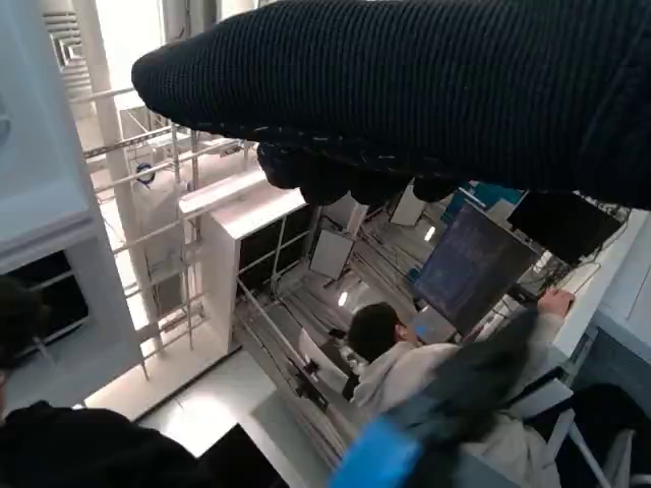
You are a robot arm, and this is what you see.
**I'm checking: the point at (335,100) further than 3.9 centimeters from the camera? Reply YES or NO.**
YES

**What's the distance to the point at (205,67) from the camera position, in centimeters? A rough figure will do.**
8 centimeters

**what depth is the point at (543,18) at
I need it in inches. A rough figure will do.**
2 inches

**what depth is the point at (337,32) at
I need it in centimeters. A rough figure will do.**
6 centimeters

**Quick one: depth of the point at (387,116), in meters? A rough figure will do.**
0.07 meters

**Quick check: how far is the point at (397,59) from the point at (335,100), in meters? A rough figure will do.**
0.01 meters

